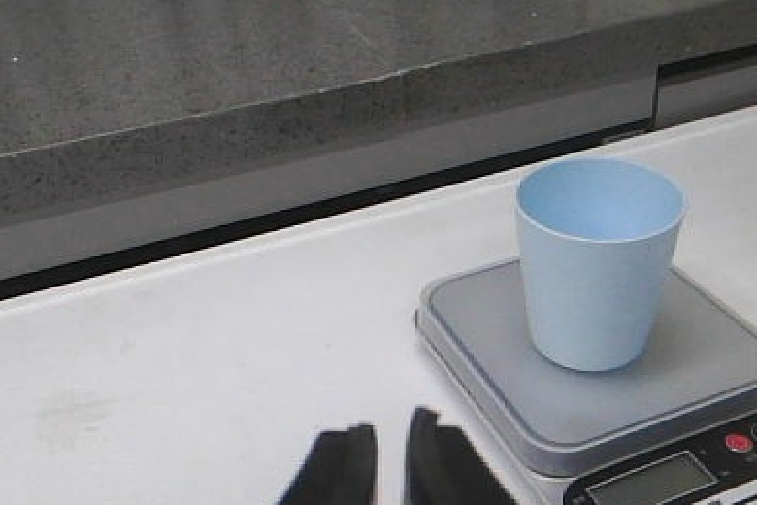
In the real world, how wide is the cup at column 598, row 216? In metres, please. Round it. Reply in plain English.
A gripper closing on the cup at column 598, row 216 needs an opening of about 0.06m.

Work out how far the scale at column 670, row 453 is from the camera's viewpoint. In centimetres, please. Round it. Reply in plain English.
From the viewpoint of this photo, the scale at column 670, row 453 is 43cm away.

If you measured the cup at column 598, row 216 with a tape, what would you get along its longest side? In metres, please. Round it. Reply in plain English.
The longest side of the cup at column 598, row 216 is approximately 0.10m.

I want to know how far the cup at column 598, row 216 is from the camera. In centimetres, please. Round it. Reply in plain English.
The distance from the camera to the cup at column 598, row 216 is 46cm.

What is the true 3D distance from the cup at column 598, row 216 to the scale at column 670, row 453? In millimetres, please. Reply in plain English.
The distance from the cup at column 598, row 216 to the scale at column 670, row 453 is 115mm.

